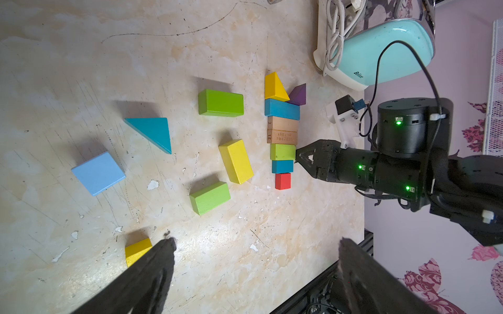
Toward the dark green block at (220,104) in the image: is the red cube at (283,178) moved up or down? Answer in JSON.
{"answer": "up"}

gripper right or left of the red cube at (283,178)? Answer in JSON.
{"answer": "left"}

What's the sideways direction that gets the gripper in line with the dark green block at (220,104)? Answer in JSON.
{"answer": "left"}

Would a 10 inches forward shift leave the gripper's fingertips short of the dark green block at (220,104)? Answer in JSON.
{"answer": false}

